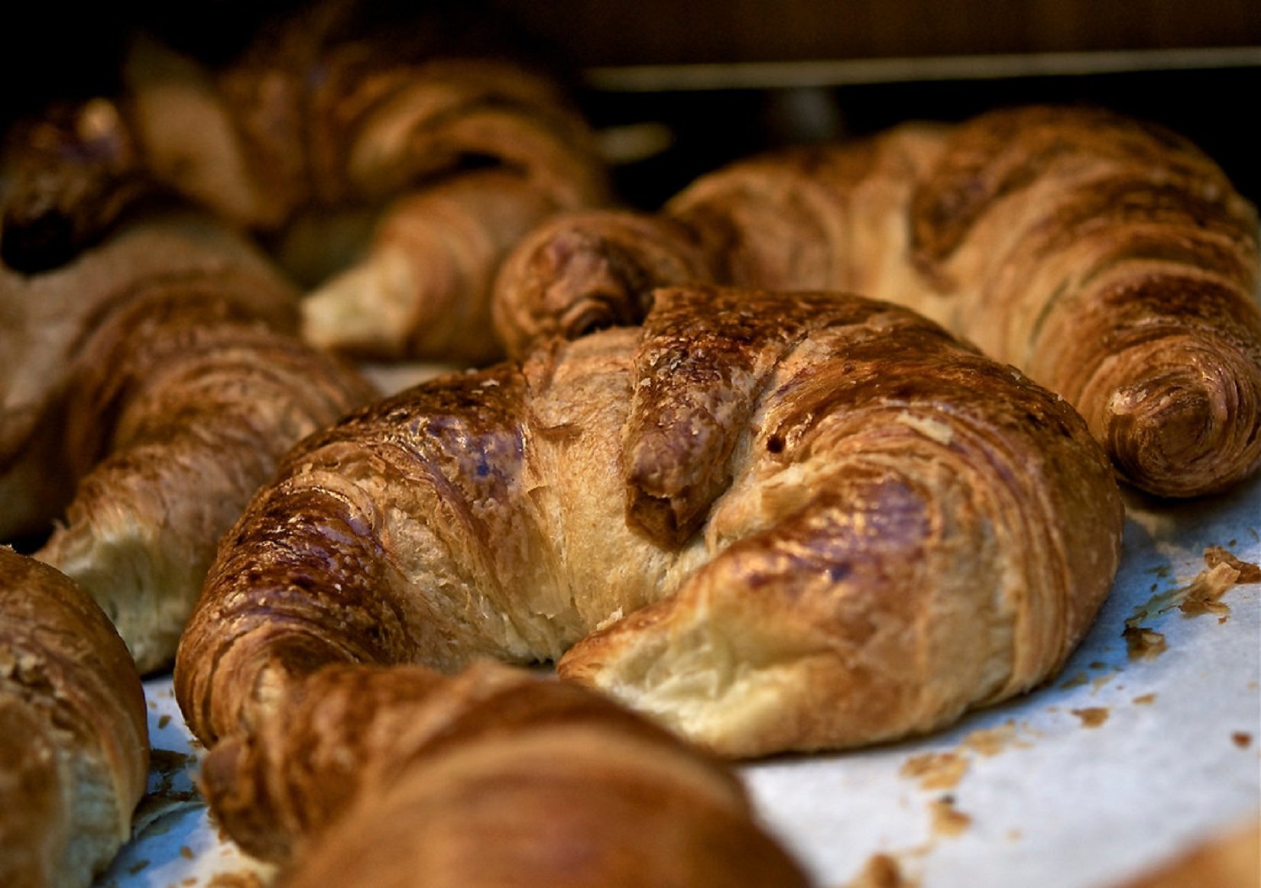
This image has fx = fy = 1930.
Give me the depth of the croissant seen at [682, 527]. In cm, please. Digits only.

28.9

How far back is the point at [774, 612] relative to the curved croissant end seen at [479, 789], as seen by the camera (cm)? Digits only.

4.3

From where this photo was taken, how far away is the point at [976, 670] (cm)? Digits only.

26.3

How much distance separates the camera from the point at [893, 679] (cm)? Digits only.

25.8

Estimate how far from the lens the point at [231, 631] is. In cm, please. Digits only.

28.0

